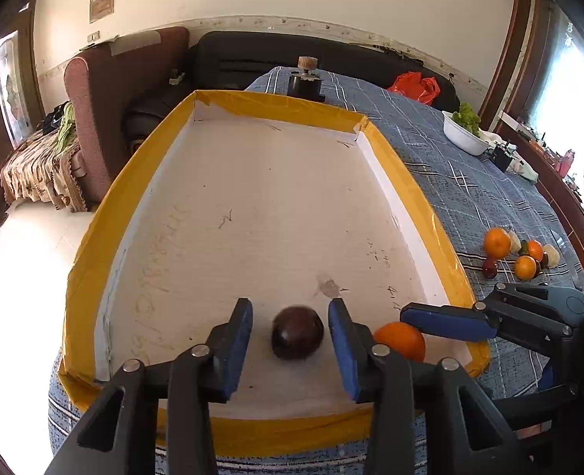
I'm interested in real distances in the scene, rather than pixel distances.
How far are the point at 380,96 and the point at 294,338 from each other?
665mm

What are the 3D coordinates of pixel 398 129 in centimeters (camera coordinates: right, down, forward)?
(19.2, -19.7, 36.9)

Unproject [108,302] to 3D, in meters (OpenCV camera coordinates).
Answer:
(-0.110, 0.038, 0.107)

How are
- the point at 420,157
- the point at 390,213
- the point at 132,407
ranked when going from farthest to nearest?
1. the point at 420,157
2. the point at 390,213
3. the point at 132,407

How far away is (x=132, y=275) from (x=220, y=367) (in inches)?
3.91

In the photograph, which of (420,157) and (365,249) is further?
(420,157)

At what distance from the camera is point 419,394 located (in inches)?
2.42

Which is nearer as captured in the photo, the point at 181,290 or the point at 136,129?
the point at 181,290

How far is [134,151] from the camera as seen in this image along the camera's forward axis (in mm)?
1027

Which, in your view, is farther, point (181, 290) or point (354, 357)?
point (181, 290)

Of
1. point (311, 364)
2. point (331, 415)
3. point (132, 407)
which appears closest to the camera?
point (132, 407)

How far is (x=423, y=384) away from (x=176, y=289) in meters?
0.136

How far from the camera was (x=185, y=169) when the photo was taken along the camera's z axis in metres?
0.198

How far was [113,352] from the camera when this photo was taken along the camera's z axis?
3.68 inches

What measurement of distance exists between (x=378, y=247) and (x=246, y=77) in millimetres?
1501

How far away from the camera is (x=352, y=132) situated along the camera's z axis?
0.303 meters

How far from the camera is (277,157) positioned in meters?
0.238

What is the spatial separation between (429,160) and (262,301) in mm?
350

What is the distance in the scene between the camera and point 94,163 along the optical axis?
88.5 centimetres

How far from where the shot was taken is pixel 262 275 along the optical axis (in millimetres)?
150

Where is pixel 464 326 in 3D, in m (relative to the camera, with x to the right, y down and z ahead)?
(0.095, 0.048, 0.098)

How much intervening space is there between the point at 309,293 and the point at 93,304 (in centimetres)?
13.1

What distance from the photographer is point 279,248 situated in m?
0.166
